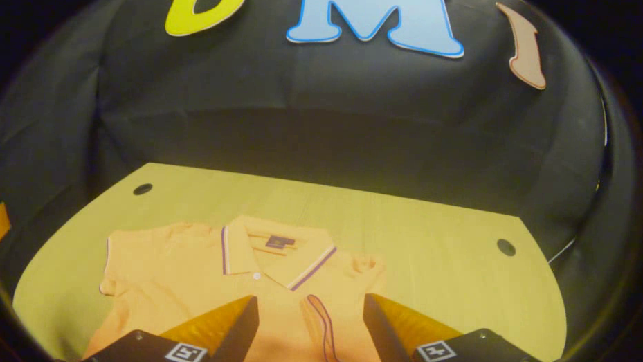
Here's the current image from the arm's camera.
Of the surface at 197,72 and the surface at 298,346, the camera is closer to the surface at 298,346.
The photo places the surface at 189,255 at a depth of 26.8cm.
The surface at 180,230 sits 30.3cm from the camera.
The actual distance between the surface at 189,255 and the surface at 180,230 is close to 5.9cm.
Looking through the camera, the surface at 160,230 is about 31.4cm away.
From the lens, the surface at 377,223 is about 39.0cm away.
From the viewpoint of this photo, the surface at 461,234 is 36.9cm away.
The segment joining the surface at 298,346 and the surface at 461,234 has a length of 37.3cm.
